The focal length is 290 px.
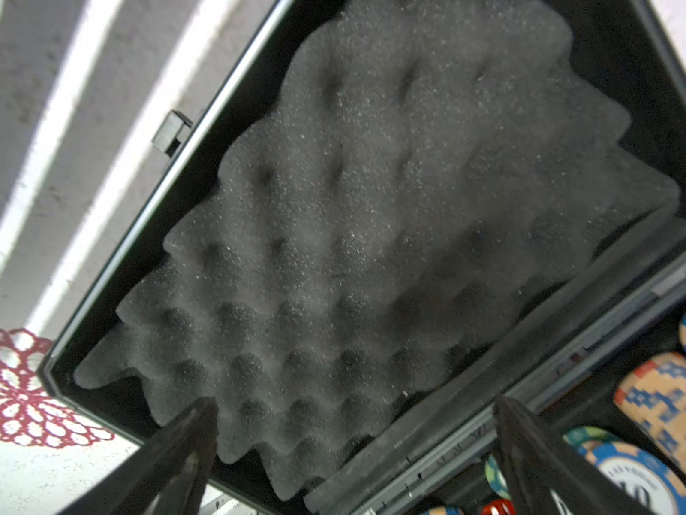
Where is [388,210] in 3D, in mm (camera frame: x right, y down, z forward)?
(21, -21, 132)

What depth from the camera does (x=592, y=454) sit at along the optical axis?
0.481 feet

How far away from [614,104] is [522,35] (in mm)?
52

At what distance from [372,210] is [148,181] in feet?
0.52

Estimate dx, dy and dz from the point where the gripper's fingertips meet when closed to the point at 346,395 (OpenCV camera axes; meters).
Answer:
(-0.003, 0.036, 0.097)

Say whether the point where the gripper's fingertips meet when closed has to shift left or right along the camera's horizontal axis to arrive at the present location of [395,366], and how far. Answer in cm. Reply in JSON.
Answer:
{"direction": "right", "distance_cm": 2.9}

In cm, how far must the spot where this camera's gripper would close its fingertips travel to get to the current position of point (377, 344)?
8.5

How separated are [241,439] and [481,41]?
24.4 cm

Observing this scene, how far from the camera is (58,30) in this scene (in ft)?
0.49

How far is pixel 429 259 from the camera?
0.488 ft

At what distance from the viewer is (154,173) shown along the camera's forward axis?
7.60 inches

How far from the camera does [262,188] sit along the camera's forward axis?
132 millimetres

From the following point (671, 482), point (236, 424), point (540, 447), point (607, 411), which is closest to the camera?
point (540, 447)

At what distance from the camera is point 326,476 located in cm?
21.4

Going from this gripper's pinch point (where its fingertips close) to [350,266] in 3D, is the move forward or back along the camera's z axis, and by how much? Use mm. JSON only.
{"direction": "forward", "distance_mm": 53}

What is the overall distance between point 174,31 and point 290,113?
0.09 m

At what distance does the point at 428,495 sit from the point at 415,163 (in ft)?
0.66

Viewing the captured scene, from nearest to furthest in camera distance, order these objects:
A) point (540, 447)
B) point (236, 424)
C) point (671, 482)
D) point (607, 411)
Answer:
point (540, 447), point (671, 482), point (607, 411), point (236, 424)

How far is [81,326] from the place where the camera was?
0.17 m

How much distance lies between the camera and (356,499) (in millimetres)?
210

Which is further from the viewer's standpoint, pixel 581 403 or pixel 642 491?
pixel 581 403

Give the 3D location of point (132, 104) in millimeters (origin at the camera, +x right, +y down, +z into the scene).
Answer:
(-121, -83, 171)

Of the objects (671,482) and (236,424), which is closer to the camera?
(671,482)

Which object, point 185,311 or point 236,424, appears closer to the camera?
point 185,311

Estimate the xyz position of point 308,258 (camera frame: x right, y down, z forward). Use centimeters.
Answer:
(-1.7, 0.0, 14.6)

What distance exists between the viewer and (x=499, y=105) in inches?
4.43

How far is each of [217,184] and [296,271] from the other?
0.05 metres
